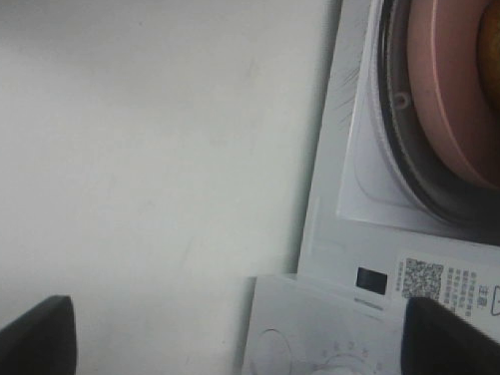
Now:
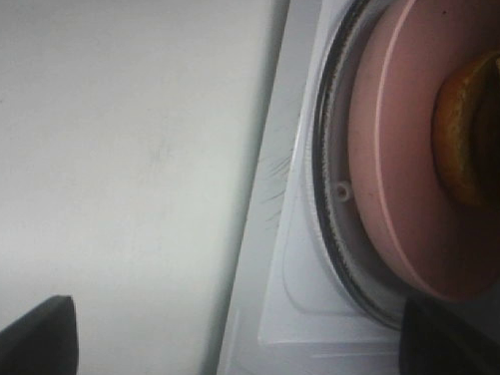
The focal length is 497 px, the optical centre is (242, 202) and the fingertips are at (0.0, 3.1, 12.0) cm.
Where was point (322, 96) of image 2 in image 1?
[384, 15]
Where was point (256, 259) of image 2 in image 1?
[332, 155]
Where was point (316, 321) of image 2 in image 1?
[384, 208]
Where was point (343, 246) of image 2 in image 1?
[404, 148]
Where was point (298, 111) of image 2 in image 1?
[364, 29]
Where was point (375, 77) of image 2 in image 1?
out of view
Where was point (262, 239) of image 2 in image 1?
[337, 138]
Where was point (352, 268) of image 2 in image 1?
[413, 167]
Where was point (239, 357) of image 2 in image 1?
[320, 233]
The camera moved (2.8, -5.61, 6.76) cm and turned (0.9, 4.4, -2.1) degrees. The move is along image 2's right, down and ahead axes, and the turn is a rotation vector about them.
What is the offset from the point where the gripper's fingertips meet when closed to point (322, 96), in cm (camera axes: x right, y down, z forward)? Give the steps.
Same point in image 1: (384, 15)
Lens distortion: small
Corrected for the turn = (384, 15) rotated by (-0.9, -4.4, 2.1) degrees = (349, 32)
Parallax in y = 32 - 96 = -64 px
Pixels from centre = 32 - 202 = -170 px
Depth = (focal length × move down - pixels from centre × move ahead) / parallax = (497 × (-5.61) - (-170) × 6.76) / (-64) = (-2788.17 - (-1149.2)) / (-64) = -1638.97 / (-64) = 25.6 cm
Right of the camera = (x - centre x) × depth / focal length = (322 - 242) × 25.6 / 497 = 4.1 cm
Down from the camera = (y - centre y) × depth / focal length = (96 - 202) × 25.6 / 497 = -5.5 cm
From the fingertips = (right, down, depth) - fingertips = (4.1, -5.5, 25.6) - (0.0, 3.1, 12.0) = (4.1, -8.6, 13.6) cm
Would the fingertips close on that exact spot? no
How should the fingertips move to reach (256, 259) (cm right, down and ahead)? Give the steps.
Same point in image 1: (332, 155)
Lens distortion: small
Corrected for the turn = (332, 155) rotated by (-0.9, -4.4, 2.1) degrees = (294, 166)
Parallax in y = 166 - 259 = -93 px
Pixels from centre = 166 - 202 = -36 px
Depth = (focal length × move down - pixels from centre × move ahead) / parallax = (497 × (-5.61) - (-36) × 6.76) / (-93) = (-2788.17 - (-243.36)) / (-93) = -2544.81 / (-93) = 27.4 cm
Right of the camera = (x - centre x) × depth / focal length = (256 - 242) × 27.4 / 497 = 0.8 cm
Down from the camera = (y - centre y) × depth / focal length = (259 - 202) × 27.4 / 497 = 3.1 cm
From the fingertips = (right, down, depth) - fingertips = (0.8, 3.1, 27.4) - (0.0, 3.1, 12.0) = (0.8, 0.0, 15.4) cm
Would the fingertips close on that exact spot? no
